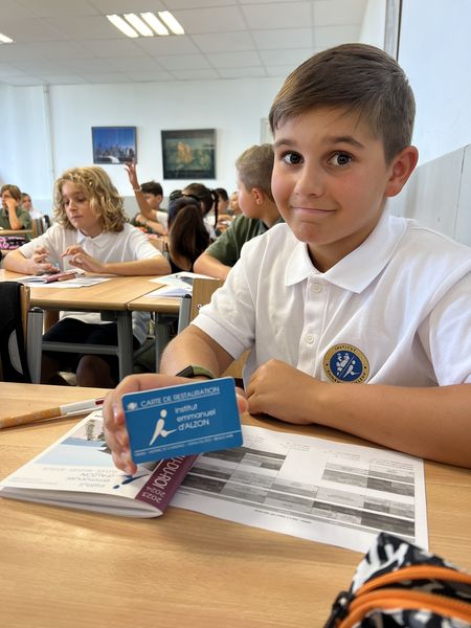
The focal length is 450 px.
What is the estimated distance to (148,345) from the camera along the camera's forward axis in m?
2.21

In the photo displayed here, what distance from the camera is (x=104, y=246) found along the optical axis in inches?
96.3

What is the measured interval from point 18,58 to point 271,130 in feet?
23.0

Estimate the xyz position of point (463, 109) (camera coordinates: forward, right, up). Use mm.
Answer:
(1182, 594, 534)

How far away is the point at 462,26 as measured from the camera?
116 centimetres

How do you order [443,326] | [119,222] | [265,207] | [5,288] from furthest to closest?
[119,222], [265,207], [5,288], [443,326]

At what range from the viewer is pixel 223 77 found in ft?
23.3

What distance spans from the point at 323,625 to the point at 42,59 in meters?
7.60

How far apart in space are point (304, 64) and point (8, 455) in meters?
0.78

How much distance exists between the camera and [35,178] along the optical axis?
8.06 meters

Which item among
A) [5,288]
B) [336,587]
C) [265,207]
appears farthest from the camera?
[265,207]

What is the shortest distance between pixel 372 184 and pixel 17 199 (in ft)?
22.4

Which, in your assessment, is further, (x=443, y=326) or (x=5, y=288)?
(x=5, y=288)

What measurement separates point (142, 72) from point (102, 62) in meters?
0.70

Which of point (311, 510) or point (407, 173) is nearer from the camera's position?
point (311, 510)

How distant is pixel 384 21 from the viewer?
9.48 feet

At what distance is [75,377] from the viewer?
2.24 meters

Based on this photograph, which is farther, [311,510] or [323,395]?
[323,395]

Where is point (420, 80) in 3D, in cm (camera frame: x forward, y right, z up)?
(177, 72, 92)

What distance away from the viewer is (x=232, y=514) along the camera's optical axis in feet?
1.58

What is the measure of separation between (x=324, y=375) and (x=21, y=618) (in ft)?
2.03

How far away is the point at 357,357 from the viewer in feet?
2.78

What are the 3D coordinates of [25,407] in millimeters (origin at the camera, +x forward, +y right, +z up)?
(743, -344, -154)
